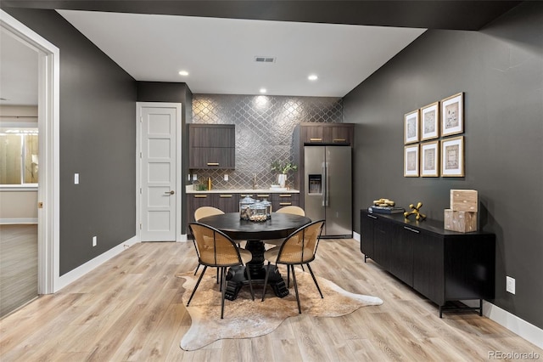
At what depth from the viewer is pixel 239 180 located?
5.86 meters

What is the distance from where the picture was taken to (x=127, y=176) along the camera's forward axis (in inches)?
185

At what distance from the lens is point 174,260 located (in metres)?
4.04

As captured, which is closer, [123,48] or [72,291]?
[72,291]

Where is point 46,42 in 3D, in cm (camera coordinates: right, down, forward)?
(-224, -138, 277)

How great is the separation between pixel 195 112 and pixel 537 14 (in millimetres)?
5162

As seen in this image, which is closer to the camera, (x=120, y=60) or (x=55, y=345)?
(x=55, y=345)

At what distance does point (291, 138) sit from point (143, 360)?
15.7 ft

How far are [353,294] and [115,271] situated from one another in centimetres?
292

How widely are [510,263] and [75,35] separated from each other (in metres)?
4.94

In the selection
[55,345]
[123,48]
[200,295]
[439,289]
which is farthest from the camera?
[123,48]

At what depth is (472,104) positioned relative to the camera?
104 inches

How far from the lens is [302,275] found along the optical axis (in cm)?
344

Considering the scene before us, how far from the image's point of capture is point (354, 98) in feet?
18.0

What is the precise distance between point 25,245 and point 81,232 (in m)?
2.50

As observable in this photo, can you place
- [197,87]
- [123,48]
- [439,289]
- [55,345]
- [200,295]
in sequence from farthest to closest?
[197,87]
[123,48]
[200,295]
[439,289]
[55,345]

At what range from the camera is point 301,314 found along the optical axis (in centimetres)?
246

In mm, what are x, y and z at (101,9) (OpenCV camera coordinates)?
(-1368, -1375, 2242)

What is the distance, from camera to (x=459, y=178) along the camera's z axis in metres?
2.78

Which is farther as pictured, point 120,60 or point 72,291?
point 120,60

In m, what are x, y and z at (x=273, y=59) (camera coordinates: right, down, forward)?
(0.03, -1.76, 4.05)

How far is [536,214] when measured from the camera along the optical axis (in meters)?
2.05

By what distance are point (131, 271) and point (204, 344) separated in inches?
80.3
